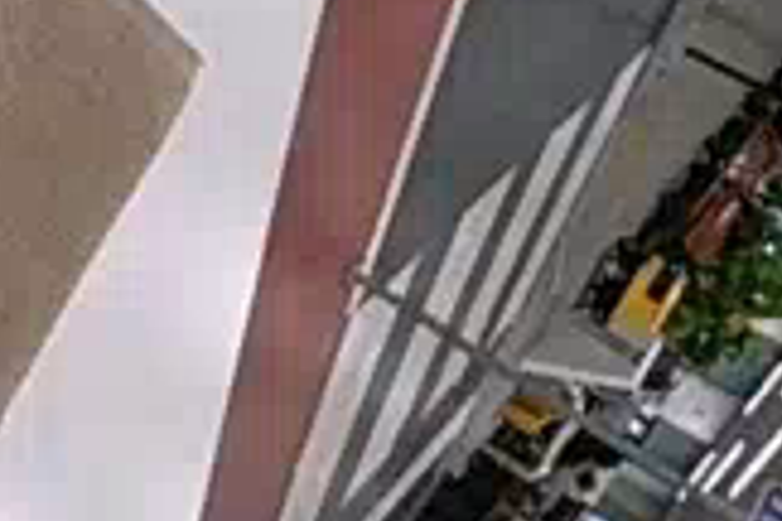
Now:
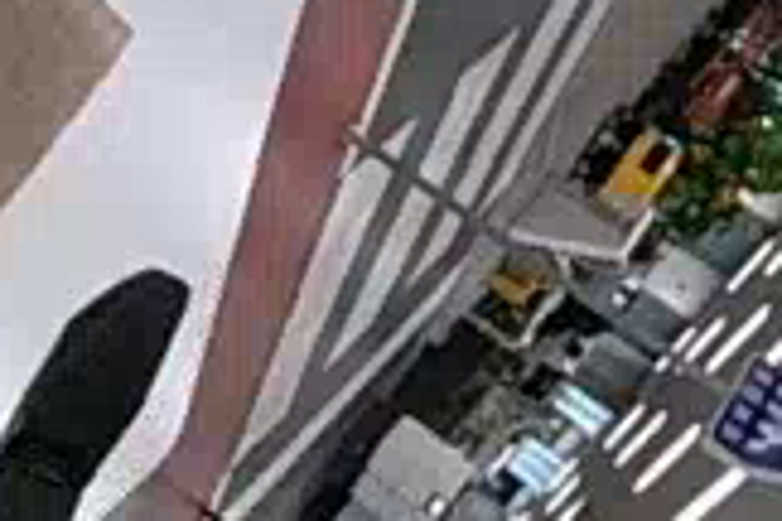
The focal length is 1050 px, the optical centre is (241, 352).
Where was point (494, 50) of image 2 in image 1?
[494, 188]
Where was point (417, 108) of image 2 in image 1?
[420, 246]
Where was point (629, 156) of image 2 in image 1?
[635, 285]
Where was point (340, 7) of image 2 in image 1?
[338, 156]
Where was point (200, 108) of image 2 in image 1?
[181, 279]
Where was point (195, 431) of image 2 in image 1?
out of view
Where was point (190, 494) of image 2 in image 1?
out of view
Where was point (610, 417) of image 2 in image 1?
out of view
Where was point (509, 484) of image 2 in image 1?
out of view
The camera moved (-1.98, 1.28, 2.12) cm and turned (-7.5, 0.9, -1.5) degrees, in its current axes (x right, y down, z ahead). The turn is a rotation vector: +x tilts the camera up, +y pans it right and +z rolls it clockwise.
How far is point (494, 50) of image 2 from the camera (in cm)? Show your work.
In image 1: (494, 188)
Lens distortion: small
With the camera's turn undone = (494, 188) rotated by (7.5, -0.9, 1.5) degrees = (490, 51)
Shift in x = 490 - 494 = -4 px, too small to triangulate
Estimated depth ≈ 466.8 cm
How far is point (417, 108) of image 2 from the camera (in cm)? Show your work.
In image 1: (420, 246)
Lens distortion: small
With the camera's turn undone = (420, 246) rotated by (7.5, -0.9, 1.5) degrees = (411, 110)
Shift in x = 411 - 417 = -6 px, too small to triangulate
Estimated depth ≈ 423.8 cm
